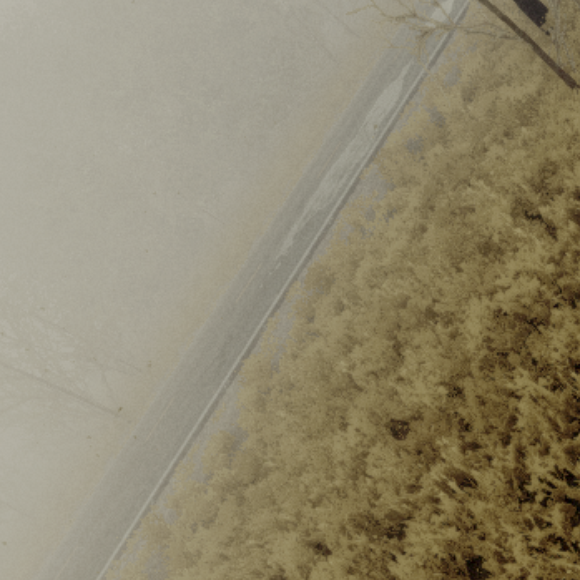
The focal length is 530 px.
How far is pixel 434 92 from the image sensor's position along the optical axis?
456 inches

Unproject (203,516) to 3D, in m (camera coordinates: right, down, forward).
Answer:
(-1.50, 4.02, 9.89)

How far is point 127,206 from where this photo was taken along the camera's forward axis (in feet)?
110

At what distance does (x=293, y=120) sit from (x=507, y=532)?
3311 cm

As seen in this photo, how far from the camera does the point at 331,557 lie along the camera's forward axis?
17.7ft

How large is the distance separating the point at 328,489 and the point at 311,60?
29753 mm

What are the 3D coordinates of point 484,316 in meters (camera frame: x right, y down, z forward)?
(2.16, 0.28, 5.70)

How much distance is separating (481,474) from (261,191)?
2500 centimetres

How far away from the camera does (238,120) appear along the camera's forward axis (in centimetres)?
3282

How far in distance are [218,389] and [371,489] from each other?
315 inches

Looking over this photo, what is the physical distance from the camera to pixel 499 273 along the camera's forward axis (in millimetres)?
5571

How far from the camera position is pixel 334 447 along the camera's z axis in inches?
279

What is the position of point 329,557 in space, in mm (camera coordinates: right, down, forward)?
(433, 2721, 5552)

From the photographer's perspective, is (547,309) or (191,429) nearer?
(547,309)

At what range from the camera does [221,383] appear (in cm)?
1389

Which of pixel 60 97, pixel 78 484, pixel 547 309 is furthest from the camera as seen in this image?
pixel 60 97

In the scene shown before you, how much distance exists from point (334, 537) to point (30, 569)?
68.0 feet

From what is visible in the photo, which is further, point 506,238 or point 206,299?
point 206,299

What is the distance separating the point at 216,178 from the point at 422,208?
28.5 metres

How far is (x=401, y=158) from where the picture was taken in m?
10.5

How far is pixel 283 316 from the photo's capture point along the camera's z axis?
13178mm

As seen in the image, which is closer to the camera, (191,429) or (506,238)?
(506,238)

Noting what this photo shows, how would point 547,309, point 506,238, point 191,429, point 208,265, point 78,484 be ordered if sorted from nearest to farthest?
point 547,309 → point 506,238 → point 191,429 → point 78,484 → point 208,265
